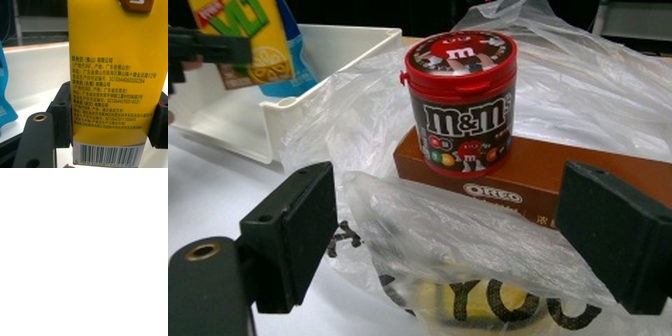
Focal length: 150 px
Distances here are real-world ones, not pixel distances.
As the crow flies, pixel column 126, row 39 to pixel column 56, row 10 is 1885 millimeters.
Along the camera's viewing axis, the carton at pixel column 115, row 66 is 67 millimeters out.
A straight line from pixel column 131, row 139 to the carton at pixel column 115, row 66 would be 44 millimeters long.
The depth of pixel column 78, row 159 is 93 millimeters.
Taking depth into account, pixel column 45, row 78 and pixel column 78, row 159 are 171 millimeters apart.
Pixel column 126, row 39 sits 62 millimeters from the camera.
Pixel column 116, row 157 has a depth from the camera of 90 millimeters.
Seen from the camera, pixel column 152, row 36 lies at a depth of 61 millimeters.
